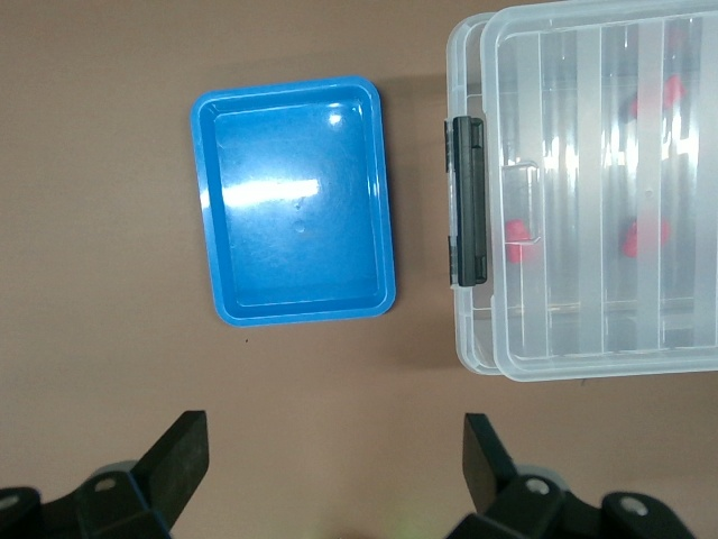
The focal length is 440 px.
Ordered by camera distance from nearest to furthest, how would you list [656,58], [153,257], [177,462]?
[177,462] < [656,58] < [153,257]

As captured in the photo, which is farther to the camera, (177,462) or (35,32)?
(35,32)

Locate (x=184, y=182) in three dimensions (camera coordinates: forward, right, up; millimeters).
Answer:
(636, -261, 135)

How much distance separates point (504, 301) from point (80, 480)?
0.729 m

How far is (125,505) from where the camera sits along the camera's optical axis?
0.322 feet

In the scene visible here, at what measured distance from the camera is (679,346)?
489mm

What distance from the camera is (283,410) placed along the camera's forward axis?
68.0 cm

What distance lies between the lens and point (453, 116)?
17.87 inches

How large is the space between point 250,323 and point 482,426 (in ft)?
1.778

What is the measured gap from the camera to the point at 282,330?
2.173 ft

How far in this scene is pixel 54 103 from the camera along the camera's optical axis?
0.626m

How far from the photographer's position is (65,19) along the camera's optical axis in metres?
0.610

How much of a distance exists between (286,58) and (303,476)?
0.633 meters

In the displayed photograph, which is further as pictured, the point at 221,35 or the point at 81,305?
the point at 81,305

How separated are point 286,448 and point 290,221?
35.7cm

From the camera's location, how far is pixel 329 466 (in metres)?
0.690

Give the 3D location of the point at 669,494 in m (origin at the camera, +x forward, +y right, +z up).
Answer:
(0.681, 0.484, -0.347)

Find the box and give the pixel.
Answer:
(595, 191)

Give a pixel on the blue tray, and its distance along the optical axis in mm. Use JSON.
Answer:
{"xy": [294, 202], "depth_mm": 634}
